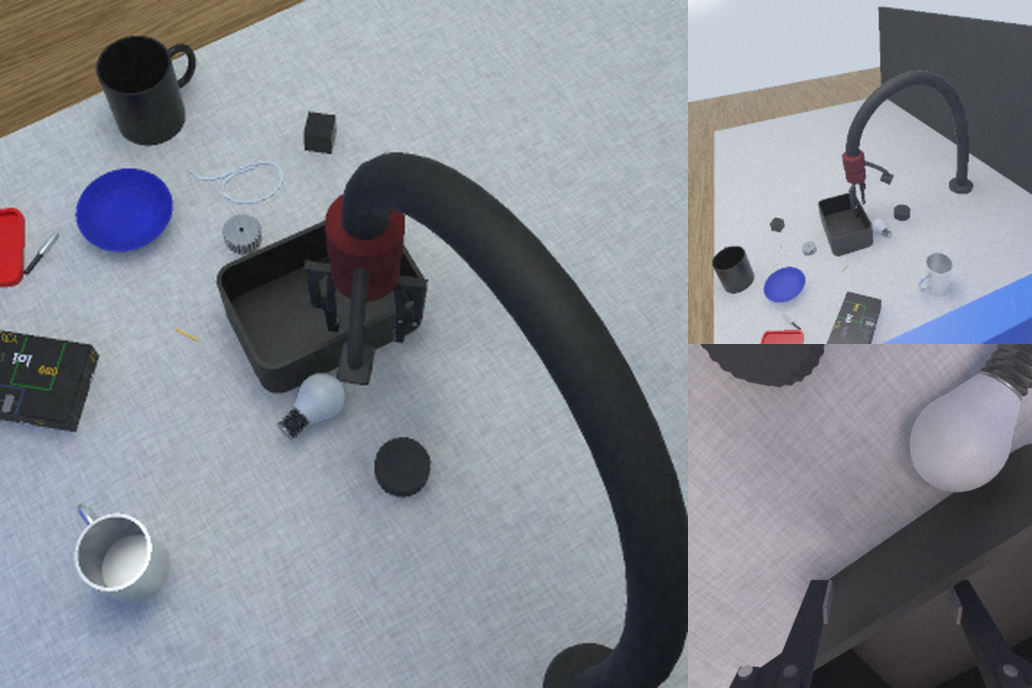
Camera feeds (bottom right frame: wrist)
<question>Need to align with the bin: what's my horizontal and vertical correction, in millimetres? Reply in plain English.</question>
<answer>92 mm right and 33 mm down should do it.</answer>
<question>How far ahead, along the approach direction, is the bin from the gripper fingers, in millimetres? Reply in plain English.</question>
<answer>I'd say 44 mm.</answer>
